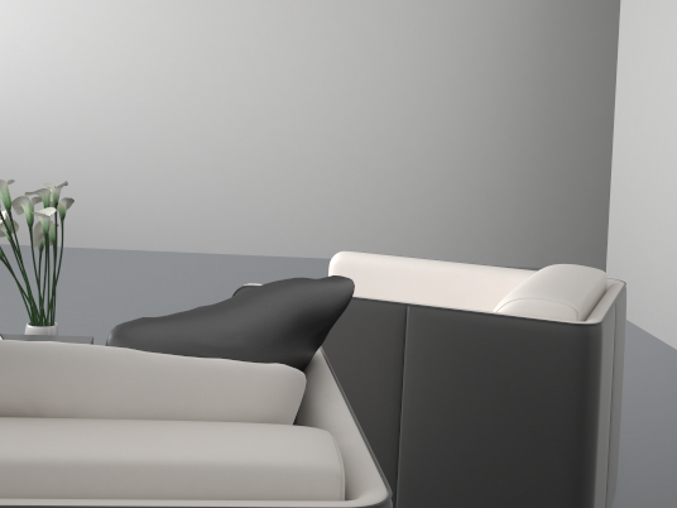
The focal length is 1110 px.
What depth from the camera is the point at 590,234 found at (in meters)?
8.01

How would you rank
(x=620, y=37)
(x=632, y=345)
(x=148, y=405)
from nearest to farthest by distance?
(x=148, y=405)
(x=632, y=345)
(x=620, y=37)

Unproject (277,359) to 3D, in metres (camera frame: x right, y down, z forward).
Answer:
(-0.10, 0.17, 1.93)

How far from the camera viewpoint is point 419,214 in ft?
25.9

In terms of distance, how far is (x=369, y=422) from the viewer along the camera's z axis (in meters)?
2.76

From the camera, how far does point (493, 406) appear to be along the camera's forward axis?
8.69 ft

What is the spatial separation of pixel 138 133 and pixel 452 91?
2.21m

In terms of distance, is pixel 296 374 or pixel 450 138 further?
pixel 450 138

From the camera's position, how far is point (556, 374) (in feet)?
8.50

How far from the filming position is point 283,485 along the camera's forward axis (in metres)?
1.41

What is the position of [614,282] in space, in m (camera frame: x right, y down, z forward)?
(0.79, 0.08, 3.22)

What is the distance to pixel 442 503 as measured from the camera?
2719 mm

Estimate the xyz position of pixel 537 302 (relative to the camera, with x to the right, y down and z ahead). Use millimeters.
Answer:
(467, 111, 2654)

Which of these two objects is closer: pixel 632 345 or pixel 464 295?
pixel 464 295

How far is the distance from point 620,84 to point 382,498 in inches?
211

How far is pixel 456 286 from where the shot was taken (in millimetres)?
3375

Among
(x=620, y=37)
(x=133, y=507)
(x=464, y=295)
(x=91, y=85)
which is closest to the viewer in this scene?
(x=133, y=507)

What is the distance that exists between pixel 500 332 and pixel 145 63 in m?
5.43

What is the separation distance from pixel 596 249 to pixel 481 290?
489cm

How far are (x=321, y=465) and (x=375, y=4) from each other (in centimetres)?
653

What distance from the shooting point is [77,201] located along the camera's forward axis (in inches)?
302

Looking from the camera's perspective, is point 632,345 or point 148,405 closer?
point 148,405

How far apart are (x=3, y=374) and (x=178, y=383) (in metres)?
0.23
